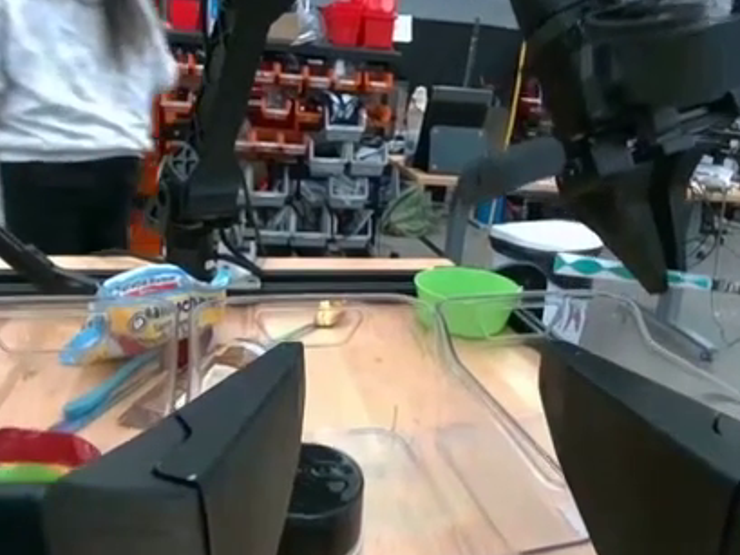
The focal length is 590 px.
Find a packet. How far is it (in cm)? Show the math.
Pixel: (147, 302)
Edges: (82, 328), (226, 284)
Span in pixels = sqrt((226 - 82)^2 + (328 - 284)^2) = 151 px
Real span: about 13.1 cm
Depth = focal length * real span / span in pixels = 590 * 13.1 / 151 = 51.2 cm
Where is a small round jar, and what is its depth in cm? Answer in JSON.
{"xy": [319, 548], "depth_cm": 19.9}
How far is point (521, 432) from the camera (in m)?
0.463
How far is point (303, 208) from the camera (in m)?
2.355
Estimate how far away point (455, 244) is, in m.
2.715
